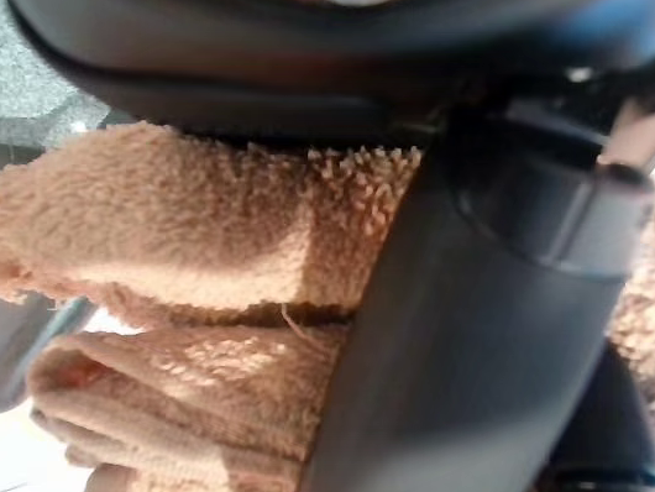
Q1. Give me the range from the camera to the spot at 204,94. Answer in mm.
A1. ~63 mm

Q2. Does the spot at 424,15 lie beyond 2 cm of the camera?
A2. yes

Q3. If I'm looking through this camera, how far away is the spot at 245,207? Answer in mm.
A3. ~75 mm

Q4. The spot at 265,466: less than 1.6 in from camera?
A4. no

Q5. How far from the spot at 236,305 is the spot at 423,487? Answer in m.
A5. ~0.051 m

